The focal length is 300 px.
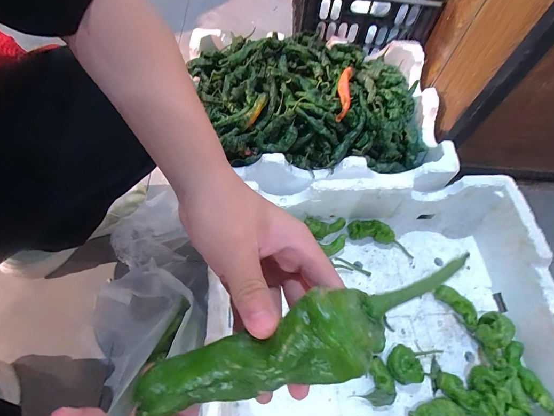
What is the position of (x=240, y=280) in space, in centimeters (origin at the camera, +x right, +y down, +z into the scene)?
(-2.2, 4.3, 17.8)

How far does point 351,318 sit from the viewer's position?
139 millimetres

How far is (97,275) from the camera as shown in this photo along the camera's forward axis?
619mm

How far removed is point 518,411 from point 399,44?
80.3cm

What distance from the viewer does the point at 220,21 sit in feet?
3.593

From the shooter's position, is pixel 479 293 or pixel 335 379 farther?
pixel 479 293

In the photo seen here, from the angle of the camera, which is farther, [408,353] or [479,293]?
[479,293]

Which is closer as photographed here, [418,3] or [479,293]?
[479,293]

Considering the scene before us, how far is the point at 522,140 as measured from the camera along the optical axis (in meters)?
0.693

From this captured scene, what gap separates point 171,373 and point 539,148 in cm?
90.1

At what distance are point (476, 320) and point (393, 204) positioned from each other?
10.62 inches

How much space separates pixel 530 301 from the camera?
544mm

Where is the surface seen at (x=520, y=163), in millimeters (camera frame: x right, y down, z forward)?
(610, -110, 763)

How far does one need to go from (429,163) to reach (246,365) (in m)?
0.576

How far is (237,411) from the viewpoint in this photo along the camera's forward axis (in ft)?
1.644

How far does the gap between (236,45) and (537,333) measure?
2.841 feet

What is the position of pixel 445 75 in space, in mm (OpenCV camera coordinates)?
(397, -312, 720)

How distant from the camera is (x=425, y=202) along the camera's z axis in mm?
635

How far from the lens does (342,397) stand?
517 millimetres

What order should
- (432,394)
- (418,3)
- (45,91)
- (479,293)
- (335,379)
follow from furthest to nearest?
(418,3), (479,293), (432,394), (45,91), (335,379)

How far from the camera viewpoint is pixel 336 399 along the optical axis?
20.24 inches

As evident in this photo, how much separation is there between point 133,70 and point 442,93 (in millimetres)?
690

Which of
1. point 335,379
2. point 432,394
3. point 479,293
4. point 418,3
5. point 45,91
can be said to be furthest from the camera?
point 418,3
